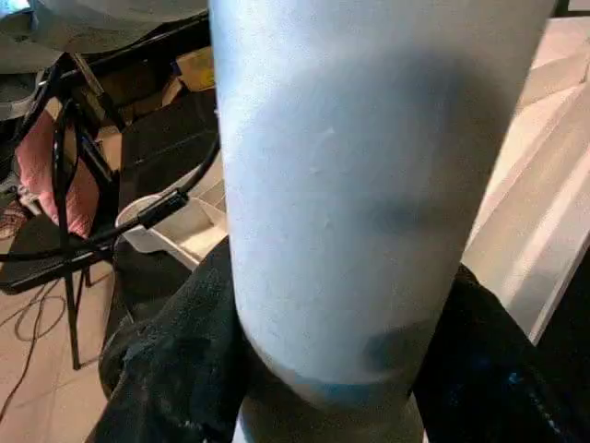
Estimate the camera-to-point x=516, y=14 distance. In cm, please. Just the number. 4.0
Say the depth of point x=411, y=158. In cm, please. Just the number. 4.6
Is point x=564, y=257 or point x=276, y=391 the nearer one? point x=276, y=391
